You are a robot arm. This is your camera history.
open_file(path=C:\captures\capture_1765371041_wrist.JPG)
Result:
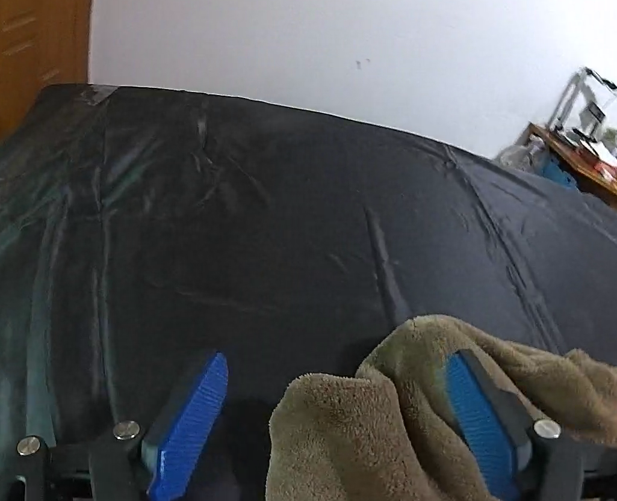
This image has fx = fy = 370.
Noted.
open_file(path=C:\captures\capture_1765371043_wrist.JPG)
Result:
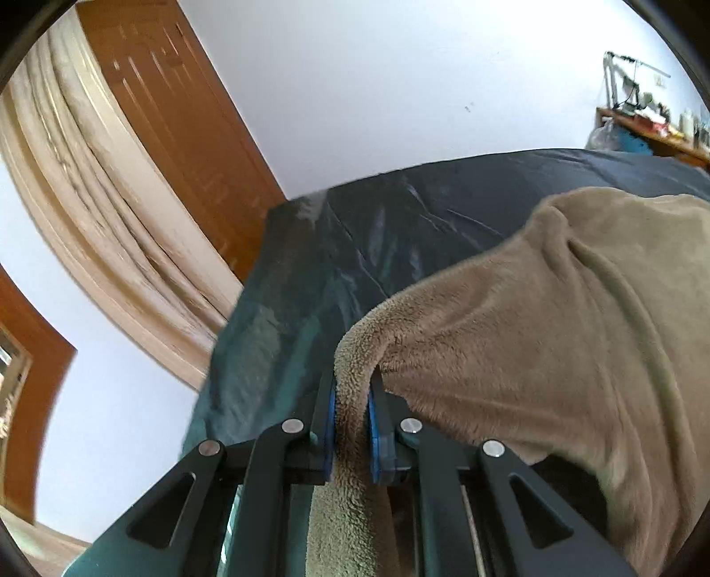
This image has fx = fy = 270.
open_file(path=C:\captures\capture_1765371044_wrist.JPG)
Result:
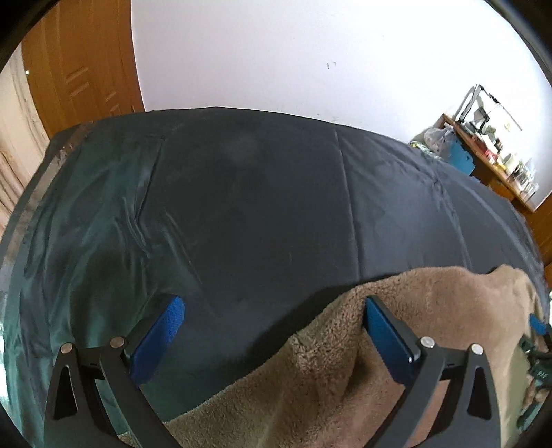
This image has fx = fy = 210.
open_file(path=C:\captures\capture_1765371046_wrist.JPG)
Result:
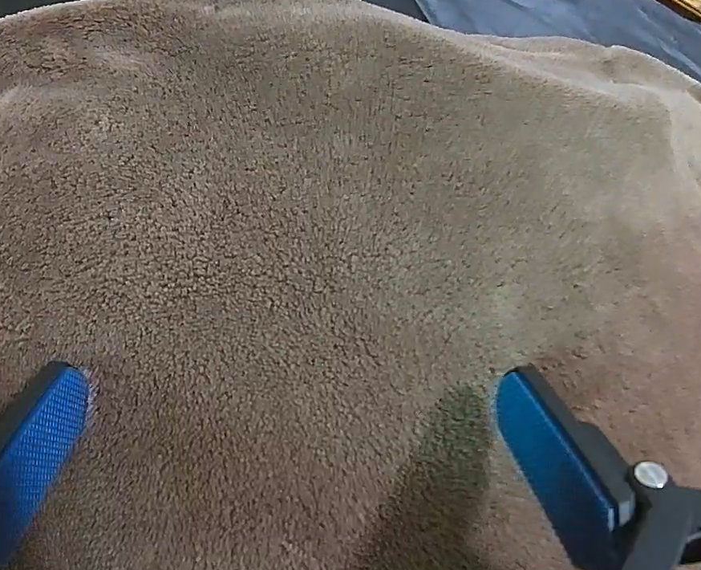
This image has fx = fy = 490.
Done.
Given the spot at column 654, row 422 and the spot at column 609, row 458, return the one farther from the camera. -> The spot at column 654, row 422
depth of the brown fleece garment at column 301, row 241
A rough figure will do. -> 0.14 meters
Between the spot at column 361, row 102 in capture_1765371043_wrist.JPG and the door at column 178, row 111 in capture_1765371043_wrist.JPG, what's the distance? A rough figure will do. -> 1.00 meters
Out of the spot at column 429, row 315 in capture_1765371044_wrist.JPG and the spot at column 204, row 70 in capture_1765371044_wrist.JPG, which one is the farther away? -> The spot at column 204, row 70 in capture_1765371044_wrist.JPG
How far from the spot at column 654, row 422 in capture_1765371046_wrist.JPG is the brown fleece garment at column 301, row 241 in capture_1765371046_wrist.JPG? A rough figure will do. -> 0.14 meters
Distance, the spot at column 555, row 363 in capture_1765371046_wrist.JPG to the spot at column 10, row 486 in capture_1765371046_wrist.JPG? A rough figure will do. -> 0.15 meters
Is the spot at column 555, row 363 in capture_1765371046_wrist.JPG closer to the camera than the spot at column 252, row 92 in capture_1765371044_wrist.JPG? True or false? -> True
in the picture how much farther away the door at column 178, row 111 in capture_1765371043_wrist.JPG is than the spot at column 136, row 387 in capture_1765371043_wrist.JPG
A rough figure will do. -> 0.21 meters
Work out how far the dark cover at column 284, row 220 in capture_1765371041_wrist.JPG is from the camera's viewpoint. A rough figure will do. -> 0.35 meters
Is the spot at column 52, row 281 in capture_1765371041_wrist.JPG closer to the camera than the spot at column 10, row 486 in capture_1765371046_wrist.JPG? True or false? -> False
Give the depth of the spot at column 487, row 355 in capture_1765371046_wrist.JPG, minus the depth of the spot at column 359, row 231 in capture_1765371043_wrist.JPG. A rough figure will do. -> -0.26 meters
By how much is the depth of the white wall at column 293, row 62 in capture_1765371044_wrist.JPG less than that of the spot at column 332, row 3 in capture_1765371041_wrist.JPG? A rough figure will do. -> 0.39 meters
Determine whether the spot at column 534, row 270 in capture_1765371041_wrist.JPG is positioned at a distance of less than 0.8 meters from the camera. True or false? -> True
